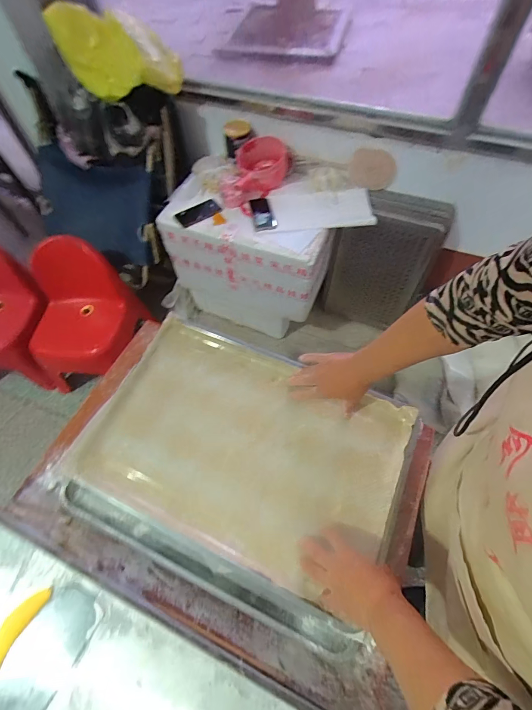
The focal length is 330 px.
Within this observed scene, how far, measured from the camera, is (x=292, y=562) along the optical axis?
55.7 cm

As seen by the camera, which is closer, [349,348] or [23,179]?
[349,348]

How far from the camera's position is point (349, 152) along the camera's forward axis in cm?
117.6

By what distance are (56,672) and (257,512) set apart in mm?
342

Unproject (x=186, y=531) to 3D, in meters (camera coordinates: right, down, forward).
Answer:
(-0.138, 0.309, 0.579)

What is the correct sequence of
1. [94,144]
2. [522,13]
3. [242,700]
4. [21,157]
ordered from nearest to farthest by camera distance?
[242,700] < [522,13] < [94,144] < [21,157]

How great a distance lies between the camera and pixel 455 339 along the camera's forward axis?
415mm

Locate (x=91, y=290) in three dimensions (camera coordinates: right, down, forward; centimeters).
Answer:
(-75.9, -28.0, 144.7)

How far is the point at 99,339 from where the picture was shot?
4.486ft

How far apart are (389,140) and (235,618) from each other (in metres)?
1.380

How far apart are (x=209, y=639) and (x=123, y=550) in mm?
209

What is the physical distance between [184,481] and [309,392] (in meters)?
0.302

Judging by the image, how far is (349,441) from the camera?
0.656 metres

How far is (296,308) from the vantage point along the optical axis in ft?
4.290

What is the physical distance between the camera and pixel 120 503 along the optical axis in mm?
608

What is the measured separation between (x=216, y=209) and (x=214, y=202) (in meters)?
0.038

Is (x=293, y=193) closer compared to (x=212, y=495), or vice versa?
(x=212, y=495)

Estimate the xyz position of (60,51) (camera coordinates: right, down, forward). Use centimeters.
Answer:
(-69.0, -101.7, 111.8)

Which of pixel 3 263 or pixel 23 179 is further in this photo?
pixel 23 179

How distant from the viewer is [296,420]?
681 millimetres

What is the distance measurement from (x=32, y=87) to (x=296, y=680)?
2.010 m

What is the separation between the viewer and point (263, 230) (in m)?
1.133

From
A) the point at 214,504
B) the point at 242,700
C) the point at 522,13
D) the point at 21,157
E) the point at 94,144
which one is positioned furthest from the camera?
the point at 21,157
